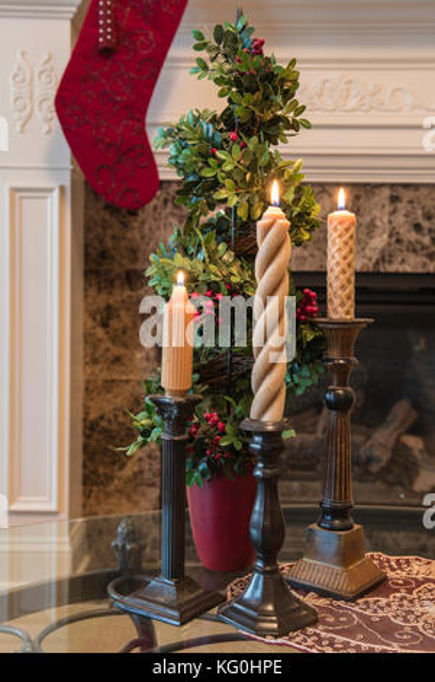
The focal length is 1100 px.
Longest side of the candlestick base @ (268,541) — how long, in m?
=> Around 0.223 m long.
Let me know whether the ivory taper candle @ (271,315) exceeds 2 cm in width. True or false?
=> true
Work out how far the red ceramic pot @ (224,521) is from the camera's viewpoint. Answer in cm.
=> About 132.8 cm.
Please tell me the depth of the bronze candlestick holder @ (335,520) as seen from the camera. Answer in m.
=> Looks like 1.261 m.
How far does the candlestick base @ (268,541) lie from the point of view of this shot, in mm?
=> Close to 1155 mm.
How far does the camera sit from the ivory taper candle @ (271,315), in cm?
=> Roughly 114.4 cm.
